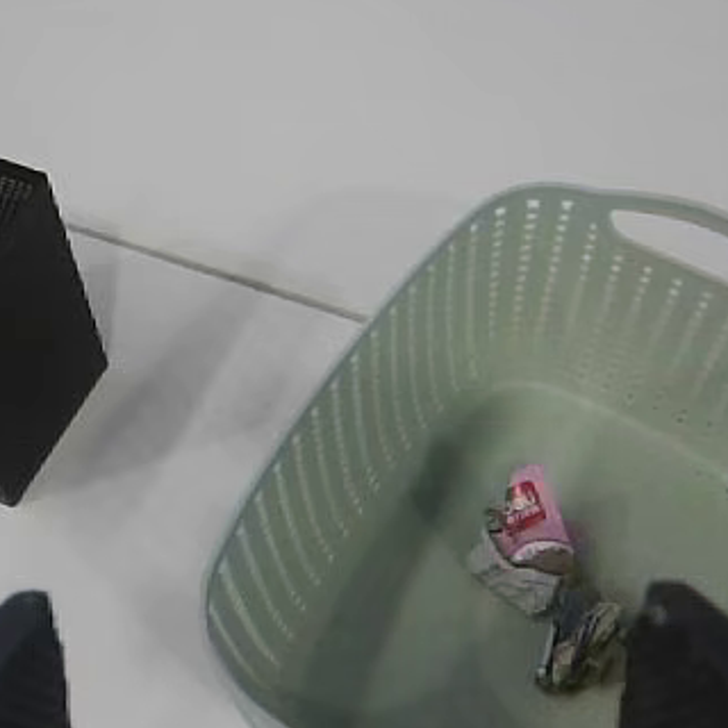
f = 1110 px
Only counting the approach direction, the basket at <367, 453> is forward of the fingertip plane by 24.1 centimeters.
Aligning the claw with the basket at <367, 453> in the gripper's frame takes 1.5 centimeters to the right and 10.8 centimeters down.
